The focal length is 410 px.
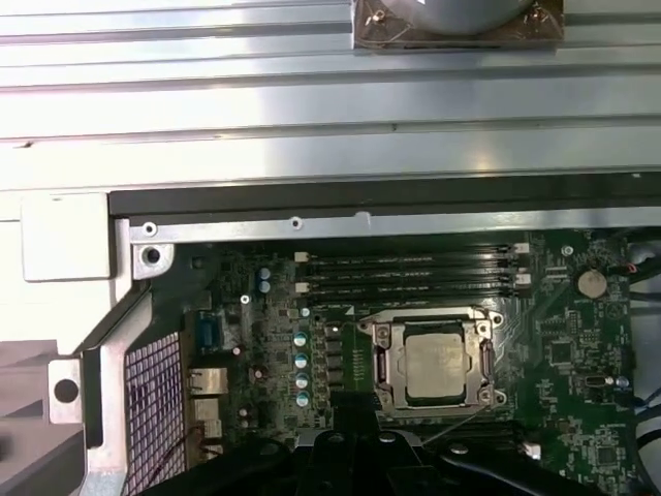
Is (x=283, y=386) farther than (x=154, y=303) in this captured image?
Yes

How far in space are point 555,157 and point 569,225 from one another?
210 mm

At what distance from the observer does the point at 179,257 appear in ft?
0.48

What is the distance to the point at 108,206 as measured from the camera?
0.14 m

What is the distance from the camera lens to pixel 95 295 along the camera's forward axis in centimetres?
14.1

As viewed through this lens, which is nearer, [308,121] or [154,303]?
[154,303]

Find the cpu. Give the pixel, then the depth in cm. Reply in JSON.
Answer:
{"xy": [434, 358], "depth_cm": 28.2}

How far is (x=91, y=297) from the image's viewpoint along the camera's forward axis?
14.1 cm

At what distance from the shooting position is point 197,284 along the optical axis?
8.55 inches

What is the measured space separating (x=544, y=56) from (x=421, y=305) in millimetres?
220

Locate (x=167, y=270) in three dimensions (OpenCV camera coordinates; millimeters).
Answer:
(-57, 6, 143)

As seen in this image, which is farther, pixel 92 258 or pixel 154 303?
pixel 154 303

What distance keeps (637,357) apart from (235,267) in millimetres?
307

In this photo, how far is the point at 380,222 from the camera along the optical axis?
14.0cm

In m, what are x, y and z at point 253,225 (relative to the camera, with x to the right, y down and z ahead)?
(-0.026, -0.009, 0.140)

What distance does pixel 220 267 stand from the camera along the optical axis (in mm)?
290

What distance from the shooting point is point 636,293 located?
0.30m

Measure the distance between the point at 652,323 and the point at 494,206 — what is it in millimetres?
259
